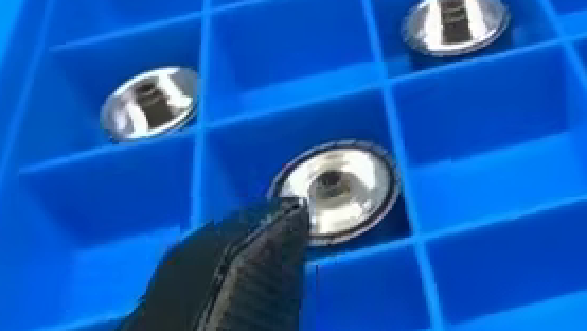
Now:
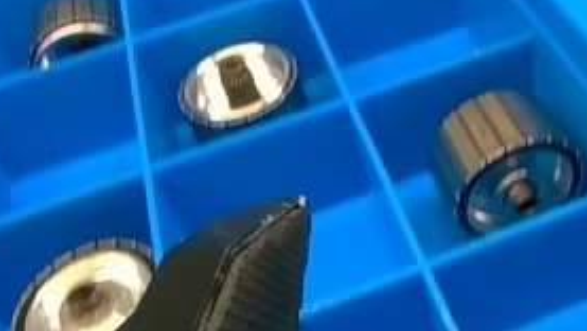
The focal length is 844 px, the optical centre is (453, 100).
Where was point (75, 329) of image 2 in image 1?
[322, 208]
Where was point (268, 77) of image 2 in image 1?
[480, 19]
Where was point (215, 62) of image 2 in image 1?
[436, 0]
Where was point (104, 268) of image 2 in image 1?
[346, 162]
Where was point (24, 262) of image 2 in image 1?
[274, 151]
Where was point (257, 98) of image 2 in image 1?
[468, 36]
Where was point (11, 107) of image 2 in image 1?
[257, 24]
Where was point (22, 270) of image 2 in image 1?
[274, 159]
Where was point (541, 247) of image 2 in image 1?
out of view
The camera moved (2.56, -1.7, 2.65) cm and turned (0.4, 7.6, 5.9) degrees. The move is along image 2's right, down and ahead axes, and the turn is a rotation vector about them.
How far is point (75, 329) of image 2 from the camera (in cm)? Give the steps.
In image 1: (322, 208)
Lens distortion: small
With the camera's turn undone = (322, 208) rotated by (-0.4, -7.6, -5.9) degrees = (217, 236)
Parallax in x = 217 - 75 = 142 px
Pixels from centre = 217 - 453 = -236 px
Depth = (focal length * move right - pixels from centre * move ahead) / parallax = (844 * 2.56 - (-236) * 2.65) / 142 = (2160.64 - (-625.4)) / 142 = 2786.04 / 142 = 19.6 cm
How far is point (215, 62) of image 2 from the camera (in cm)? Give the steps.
In image 1: (436, 0)
Lens distortion: small
With the camera's turn undone = (436, 0) rotated by (-0.4, -7.6, -5.9) degrees = (313, 13)
Parallax in x = 313 - 215 = 98 px
Pixels from centre = 313 - 453 = -140 px
Depth = (focal length * move right - pixels from centre * move ahead) / parallax = (844 * 2.56 - (-140) * 2.65) / 98 = (2160.64 - (-371)) / 98 = 2531.64 / 98 = 25.8 cm
